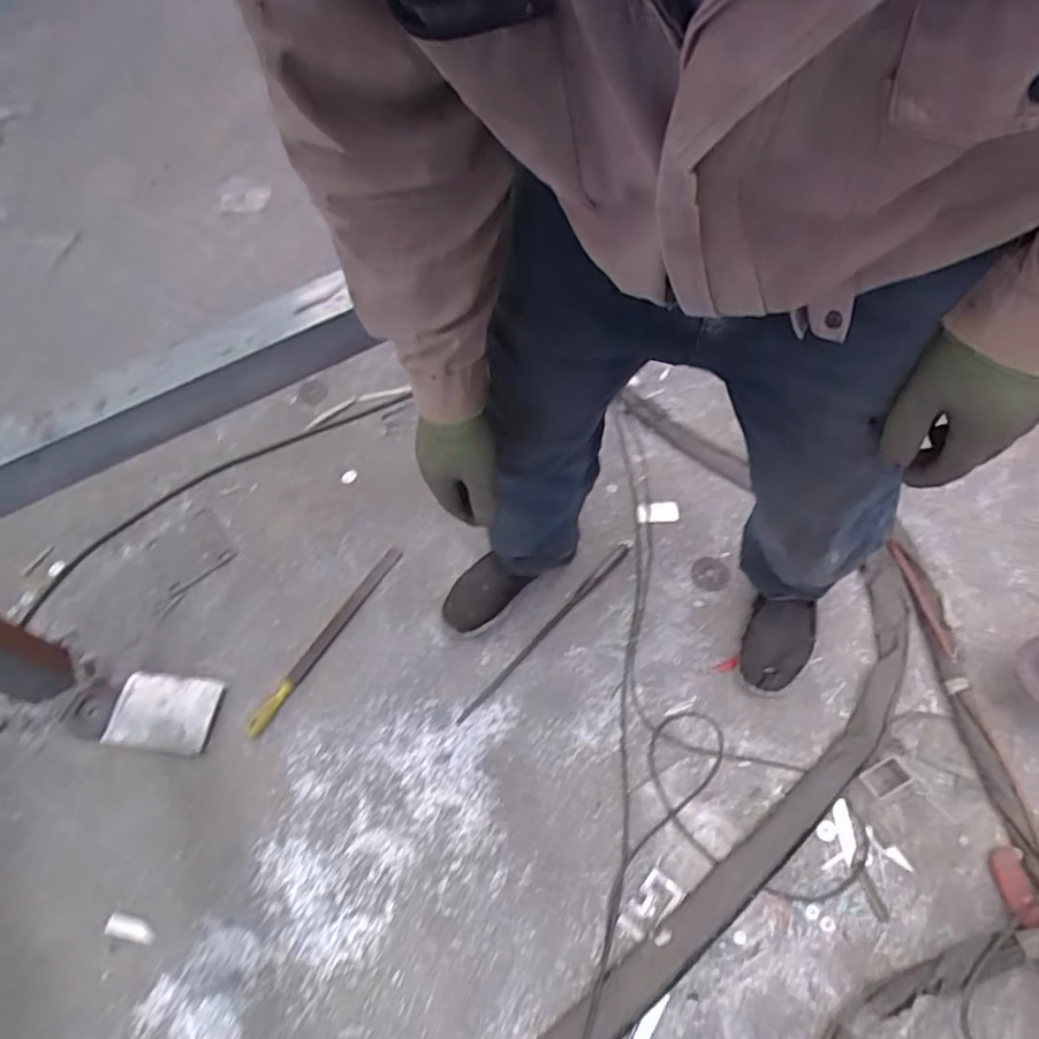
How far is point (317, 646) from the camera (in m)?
1.173
